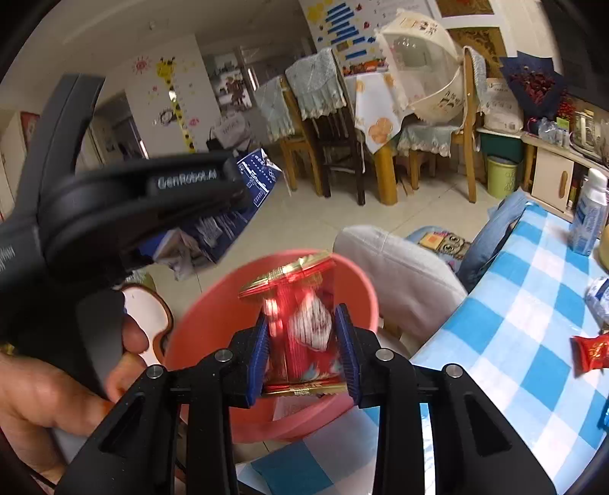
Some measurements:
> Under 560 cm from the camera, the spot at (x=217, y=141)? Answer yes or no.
yes
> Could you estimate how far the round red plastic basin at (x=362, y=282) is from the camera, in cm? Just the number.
21.2
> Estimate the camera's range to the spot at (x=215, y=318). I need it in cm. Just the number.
26.8
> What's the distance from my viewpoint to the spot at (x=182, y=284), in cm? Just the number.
124.5
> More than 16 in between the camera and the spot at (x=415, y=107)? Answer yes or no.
yes
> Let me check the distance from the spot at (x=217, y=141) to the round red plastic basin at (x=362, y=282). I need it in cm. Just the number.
316.8
